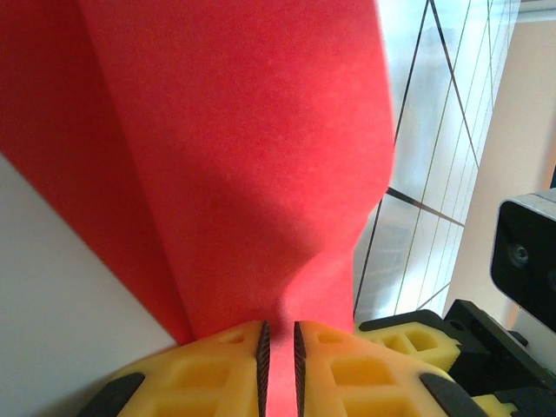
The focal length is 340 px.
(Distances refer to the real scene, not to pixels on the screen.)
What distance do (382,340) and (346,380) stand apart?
0.076m

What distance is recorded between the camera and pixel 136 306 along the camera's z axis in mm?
66

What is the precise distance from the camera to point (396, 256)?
9.04 inches

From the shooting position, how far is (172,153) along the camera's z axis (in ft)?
0.206

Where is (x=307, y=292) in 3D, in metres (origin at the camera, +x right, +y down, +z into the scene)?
(0.009, 0.024, 0.100)

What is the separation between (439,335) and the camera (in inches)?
5.63

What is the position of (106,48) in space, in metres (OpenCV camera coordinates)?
(-0.025, -0.024, 0.051)

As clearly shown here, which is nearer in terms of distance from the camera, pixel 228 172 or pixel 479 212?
pixel 228 172

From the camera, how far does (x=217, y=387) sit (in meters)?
0.062

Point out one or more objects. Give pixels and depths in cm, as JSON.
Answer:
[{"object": "sheet", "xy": [234, 156], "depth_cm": 7.1}]

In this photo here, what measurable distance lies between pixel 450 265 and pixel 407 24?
0.465 metres

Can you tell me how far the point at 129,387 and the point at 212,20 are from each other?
0.067 m

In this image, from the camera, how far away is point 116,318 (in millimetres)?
63

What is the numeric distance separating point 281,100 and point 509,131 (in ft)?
2.344

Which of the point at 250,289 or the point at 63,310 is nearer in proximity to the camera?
the point at 63,310

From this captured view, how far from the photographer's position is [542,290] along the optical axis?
0.126 metres

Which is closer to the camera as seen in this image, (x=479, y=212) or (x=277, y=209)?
(x=277, y=209)

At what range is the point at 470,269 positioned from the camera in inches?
25.33
